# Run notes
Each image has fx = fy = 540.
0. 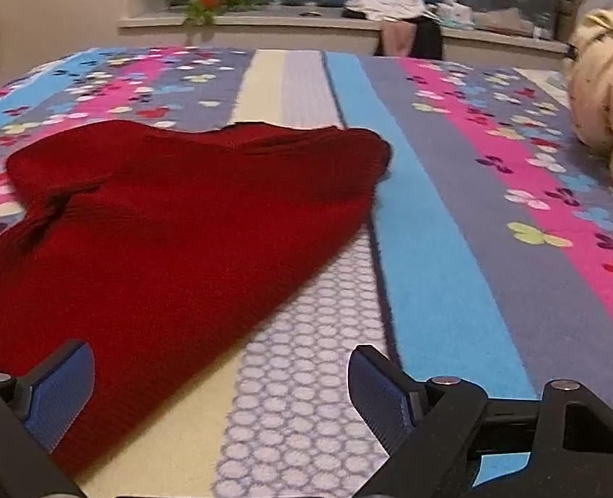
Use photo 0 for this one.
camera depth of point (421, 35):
1941 mm
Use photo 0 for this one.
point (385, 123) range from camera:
952 mm
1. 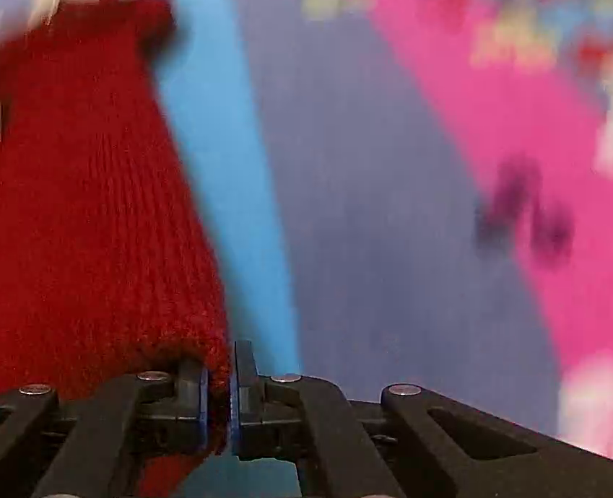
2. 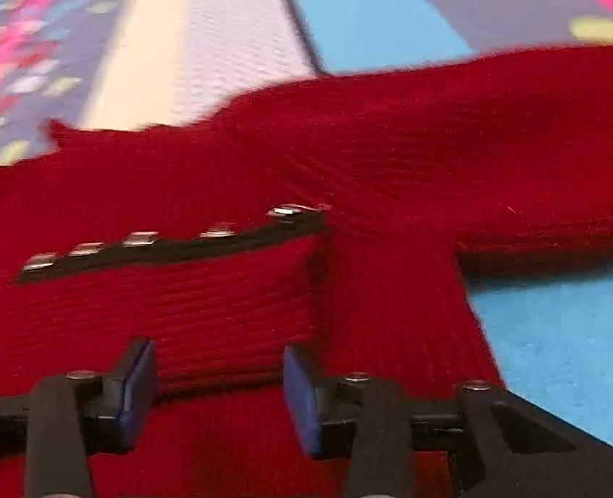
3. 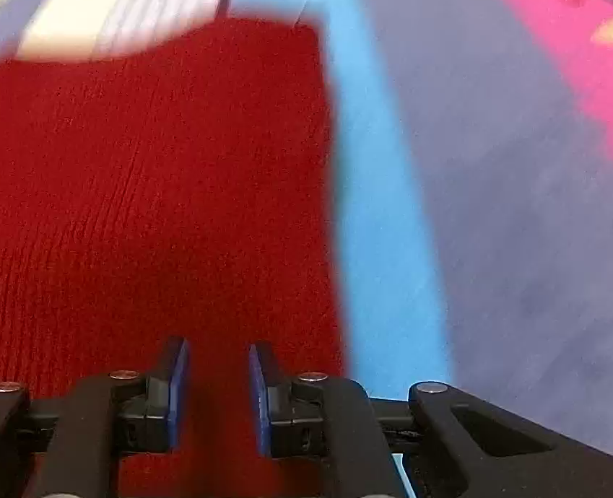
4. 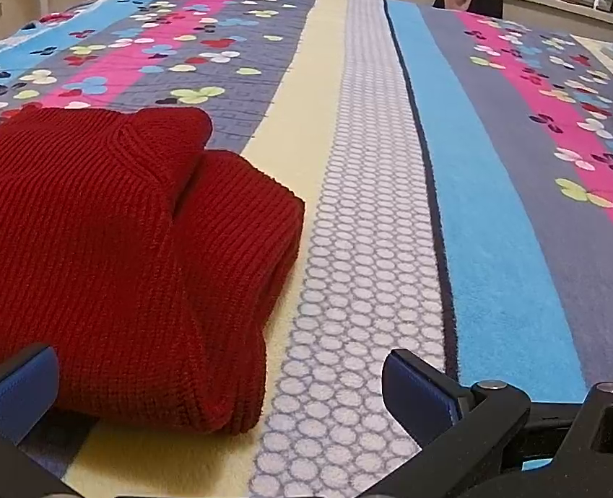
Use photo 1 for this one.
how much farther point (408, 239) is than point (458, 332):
38 mm
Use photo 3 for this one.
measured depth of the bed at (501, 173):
266 mm
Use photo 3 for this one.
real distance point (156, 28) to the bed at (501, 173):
288 mm
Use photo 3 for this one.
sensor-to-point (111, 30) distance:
407 mm
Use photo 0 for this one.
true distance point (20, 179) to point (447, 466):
617 mm
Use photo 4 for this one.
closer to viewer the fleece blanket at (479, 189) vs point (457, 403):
point (457, 403)
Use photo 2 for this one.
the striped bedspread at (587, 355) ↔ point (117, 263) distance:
196 mm
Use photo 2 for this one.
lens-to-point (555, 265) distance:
199 mm
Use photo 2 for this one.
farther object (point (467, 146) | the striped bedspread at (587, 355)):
point (467, 146)
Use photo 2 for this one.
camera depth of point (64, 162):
310 mm
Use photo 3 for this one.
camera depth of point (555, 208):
250 mm
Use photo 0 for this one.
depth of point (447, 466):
70 mm
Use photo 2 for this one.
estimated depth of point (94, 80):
483 mm
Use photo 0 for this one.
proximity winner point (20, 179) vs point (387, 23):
point (20, 179)
